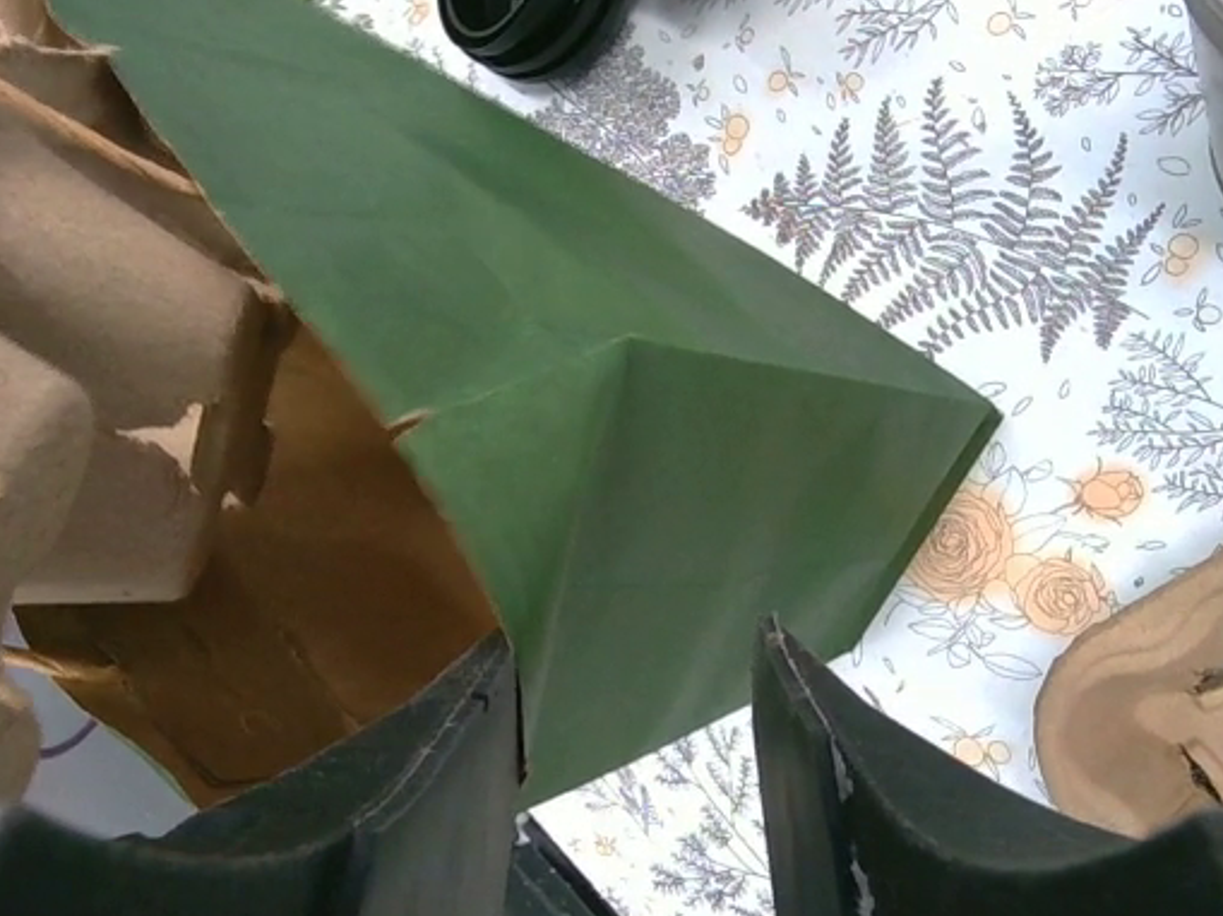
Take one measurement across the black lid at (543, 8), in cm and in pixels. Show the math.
True span ~ 8.5 cm
Endpoints: (438, 8), (623, 8)
Span in pixels = 623 - 438 = 185 px
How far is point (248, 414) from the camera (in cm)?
16.9
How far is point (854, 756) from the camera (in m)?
0.092
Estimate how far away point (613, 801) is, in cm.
44.2
